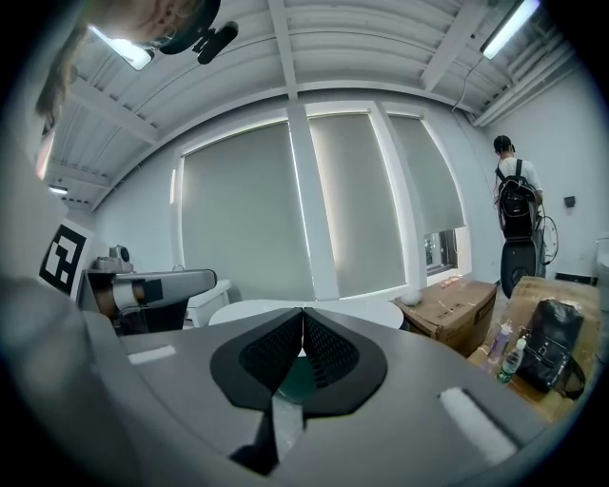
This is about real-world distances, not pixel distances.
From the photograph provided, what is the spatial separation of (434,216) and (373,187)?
812mm

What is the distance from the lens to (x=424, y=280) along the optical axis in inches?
43.19

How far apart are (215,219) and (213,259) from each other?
443 millimetres

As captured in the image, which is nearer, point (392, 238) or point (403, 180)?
point (403, 180)

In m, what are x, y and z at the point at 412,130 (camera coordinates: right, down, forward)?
(1.333, -1.344, 1.271)

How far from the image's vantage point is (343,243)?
134.7 centimetres

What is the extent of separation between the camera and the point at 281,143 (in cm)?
138.7

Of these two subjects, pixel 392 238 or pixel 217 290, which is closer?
pixel 217 290

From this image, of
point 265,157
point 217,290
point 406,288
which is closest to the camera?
point 217,290

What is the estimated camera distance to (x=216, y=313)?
80.4 centimetres

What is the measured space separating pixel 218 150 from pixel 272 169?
0.81 meters

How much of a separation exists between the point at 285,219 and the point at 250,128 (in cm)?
119.5

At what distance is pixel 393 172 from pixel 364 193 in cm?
38.4

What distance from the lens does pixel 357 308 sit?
1.05 metres

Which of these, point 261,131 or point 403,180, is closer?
point 403,180

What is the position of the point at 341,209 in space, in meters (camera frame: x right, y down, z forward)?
(0.349, -0.283, 1.349)

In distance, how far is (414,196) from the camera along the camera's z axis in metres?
1.11

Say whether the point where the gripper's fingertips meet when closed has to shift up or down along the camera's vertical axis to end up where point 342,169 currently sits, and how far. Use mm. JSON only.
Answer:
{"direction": "up", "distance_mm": 756}

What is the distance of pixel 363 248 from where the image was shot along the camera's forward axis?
133.2 cm

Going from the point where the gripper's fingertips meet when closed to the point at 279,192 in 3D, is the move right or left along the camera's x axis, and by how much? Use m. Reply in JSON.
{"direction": "left", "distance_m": 0.252}

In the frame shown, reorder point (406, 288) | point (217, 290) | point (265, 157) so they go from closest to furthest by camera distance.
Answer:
point (217, 290), point (406, 288), point (265, 157)

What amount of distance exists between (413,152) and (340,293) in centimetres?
179.4

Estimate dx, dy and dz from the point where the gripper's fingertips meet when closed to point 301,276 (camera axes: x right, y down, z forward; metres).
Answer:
(-0.032, 0.313, 1.259)

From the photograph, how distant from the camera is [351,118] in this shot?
52.71 inches

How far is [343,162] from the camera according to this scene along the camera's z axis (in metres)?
1.35

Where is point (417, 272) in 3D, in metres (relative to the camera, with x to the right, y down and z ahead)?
(1.056, 0.318, 1.129)

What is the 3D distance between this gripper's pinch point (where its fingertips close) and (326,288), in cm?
117.8
